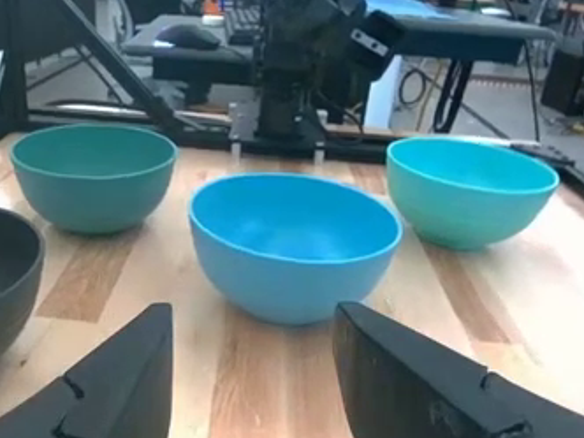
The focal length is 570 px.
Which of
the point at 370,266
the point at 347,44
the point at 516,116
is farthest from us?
the point at 516,116

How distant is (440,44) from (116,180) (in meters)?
0.839

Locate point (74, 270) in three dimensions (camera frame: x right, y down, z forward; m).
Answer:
(-0.175, 0.041, 0.438)

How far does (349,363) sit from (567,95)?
5.809 meters

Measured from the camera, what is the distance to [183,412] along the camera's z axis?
32.1 cm

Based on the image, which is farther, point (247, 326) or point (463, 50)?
point (463, 50)

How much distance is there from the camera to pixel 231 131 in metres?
0.761

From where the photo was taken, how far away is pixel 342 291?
0.369 m

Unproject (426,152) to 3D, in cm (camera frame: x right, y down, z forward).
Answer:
(13.5, -6.9, 61.9)

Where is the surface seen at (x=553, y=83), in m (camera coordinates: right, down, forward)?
(2.268, -1.196, 5.459)

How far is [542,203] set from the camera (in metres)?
0.519

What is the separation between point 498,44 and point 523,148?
0.372 metres

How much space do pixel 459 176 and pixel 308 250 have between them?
0.732 ft

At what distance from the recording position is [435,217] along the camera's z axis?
53.4 cm

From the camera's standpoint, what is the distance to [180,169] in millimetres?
674

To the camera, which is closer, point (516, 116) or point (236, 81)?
point (236, 81)

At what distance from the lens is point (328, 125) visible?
872 millimetres

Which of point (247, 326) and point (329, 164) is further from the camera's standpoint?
point (329, 164)

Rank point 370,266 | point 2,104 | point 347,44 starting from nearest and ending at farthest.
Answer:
point 370,266, point 347,44, point 2,104

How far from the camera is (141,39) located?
1.086 meters

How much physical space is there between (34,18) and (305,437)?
2.009 ft

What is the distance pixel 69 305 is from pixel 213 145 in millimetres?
397

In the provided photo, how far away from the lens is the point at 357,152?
2.543 ft
